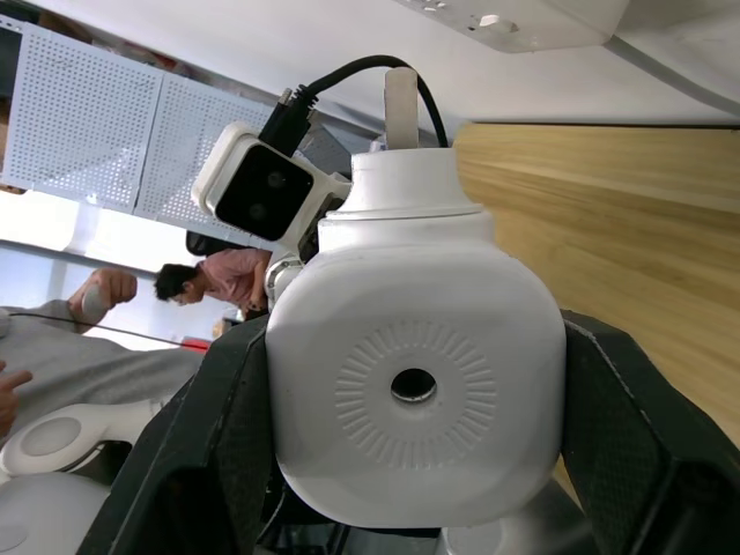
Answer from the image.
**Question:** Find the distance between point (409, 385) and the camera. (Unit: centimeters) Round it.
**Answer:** Somewhere near 9 centimeters.

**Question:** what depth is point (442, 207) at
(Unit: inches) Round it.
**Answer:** 3 inches.

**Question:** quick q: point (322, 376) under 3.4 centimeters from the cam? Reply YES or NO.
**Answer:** NO

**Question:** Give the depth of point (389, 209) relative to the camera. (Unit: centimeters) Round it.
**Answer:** It's roughly 9 centimeters from the lens.

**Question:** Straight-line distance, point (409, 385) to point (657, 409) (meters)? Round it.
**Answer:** Best guess: 0.04 meters.

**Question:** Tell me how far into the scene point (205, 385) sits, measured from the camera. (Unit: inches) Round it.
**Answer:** Approximately 3 inches.

